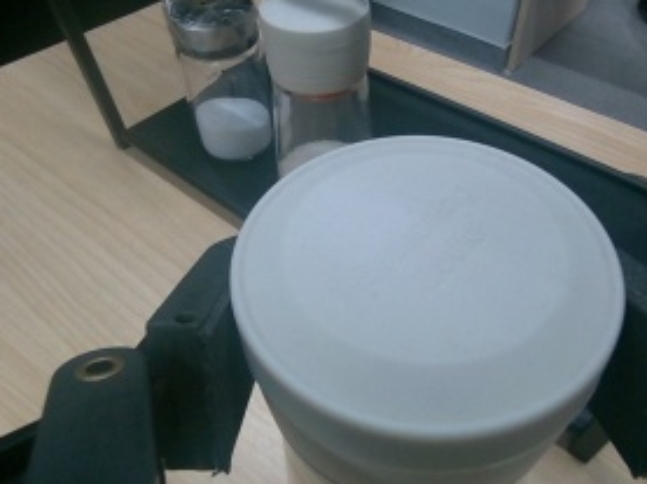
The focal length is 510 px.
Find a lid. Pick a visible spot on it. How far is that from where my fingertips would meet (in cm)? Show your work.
Where the fingertips would meet: at (403, 273), depth ≈ 11.2 cm
Lid: at (428, 270), depth ≈ 7.6 cm
Forward = object depth - fingertip depth = 7.6 - 11.2 = -3.6 cm
Right of the fingertips ≈ 0.1 cm
Down from the fingertips ≈ -0.3 cm
Distance = √(forward² + right² + down²) = √((-3.6)² + 0.1² + (-0.3)²) = 3.6 cm
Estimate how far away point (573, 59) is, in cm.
173.3
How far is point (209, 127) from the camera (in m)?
0.40
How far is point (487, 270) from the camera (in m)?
0.08
